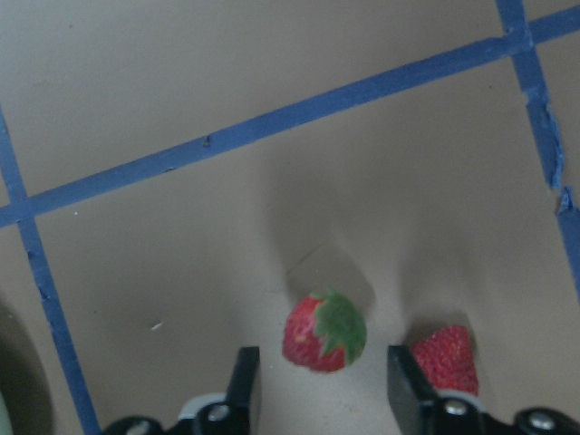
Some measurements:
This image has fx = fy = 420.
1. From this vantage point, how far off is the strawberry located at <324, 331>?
about 16.6 cm
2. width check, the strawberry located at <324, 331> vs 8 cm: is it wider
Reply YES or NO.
NO
